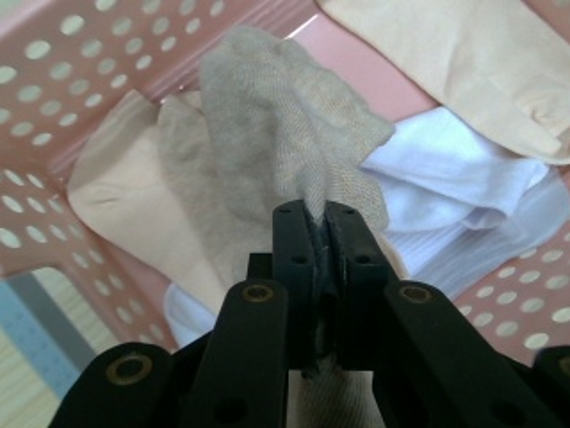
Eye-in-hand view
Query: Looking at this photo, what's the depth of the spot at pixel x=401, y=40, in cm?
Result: approx. 21.6 cm
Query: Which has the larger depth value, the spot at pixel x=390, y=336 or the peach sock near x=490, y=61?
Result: the peach sock near x=490, y=61
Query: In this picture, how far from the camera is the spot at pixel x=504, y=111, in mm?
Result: approx. 212 mm
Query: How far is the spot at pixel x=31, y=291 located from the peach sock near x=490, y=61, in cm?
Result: approx. 24.5 cm
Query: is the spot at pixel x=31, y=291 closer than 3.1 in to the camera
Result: no
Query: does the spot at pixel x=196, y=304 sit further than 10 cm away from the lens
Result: yes
